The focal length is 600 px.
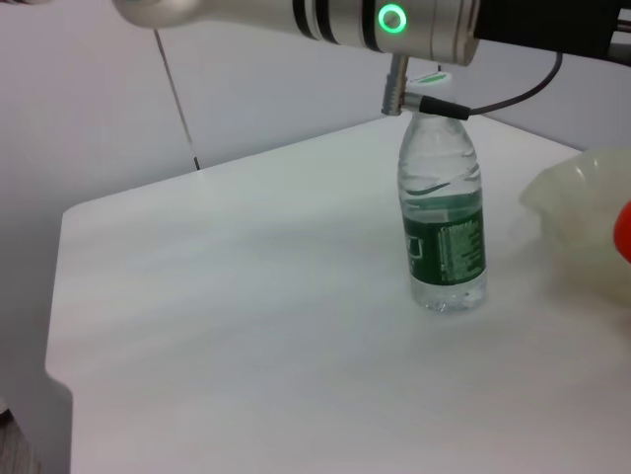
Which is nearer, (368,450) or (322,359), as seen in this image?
(368,450)

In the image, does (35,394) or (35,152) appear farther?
(35,394)

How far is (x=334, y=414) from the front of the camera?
392 millimetres

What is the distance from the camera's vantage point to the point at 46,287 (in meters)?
0.89

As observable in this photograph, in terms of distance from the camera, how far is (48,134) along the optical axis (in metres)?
0.81

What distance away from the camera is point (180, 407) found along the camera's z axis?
42.4cm

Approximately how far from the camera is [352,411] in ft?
1.28

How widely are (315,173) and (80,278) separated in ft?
1.04

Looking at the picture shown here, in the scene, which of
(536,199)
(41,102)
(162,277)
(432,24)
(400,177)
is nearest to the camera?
(432,24)

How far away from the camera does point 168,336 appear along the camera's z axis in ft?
1.66

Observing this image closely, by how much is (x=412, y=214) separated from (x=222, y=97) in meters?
0.52

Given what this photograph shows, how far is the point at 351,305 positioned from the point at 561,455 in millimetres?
207

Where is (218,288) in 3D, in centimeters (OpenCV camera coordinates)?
(-9.8, 4.7, 56.2)

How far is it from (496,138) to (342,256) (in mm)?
326

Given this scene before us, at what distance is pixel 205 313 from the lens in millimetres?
528

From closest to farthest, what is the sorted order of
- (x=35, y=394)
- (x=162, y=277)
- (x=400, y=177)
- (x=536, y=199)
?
(x=400, y=177) → (x=536, y=199) → (x=162, y=277) → (x=35, y=394)

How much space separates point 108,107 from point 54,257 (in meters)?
0.23

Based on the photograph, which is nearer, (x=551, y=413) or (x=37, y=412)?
(x=551, y=413)

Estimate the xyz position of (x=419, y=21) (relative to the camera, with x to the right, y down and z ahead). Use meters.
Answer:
(0.054, -0.121, 0.336)

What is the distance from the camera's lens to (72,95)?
801 millimetres

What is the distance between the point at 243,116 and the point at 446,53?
58.5cm

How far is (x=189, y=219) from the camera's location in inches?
28.38

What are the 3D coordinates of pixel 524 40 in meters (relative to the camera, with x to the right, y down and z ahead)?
(0.109, -0.107, 0.326)
